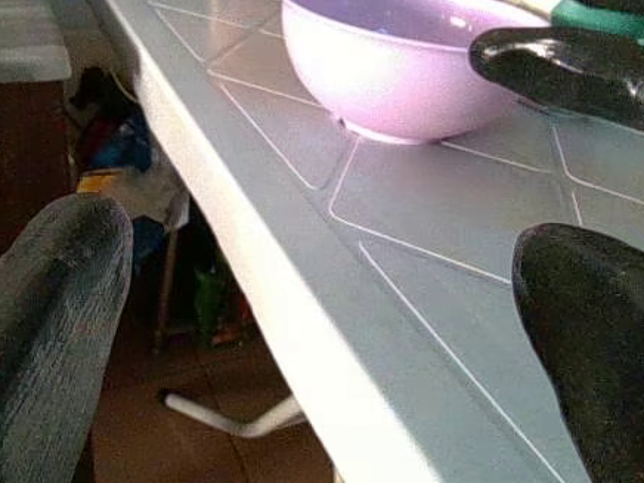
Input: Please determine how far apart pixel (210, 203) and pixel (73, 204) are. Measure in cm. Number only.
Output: 20.4
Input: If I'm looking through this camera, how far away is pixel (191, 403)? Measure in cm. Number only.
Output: 98.1
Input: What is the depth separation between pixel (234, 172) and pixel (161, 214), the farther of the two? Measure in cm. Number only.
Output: 51.2
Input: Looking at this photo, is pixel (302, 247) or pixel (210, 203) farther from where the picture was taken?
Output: pixel (210, 203)
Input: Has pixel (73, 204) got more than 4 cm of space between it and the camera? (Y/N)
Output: Y
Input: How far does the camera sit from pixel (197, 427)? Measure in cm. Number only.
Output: 100.0
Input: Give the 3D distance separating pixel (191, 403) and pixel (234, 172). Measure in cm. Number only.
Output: 78.9
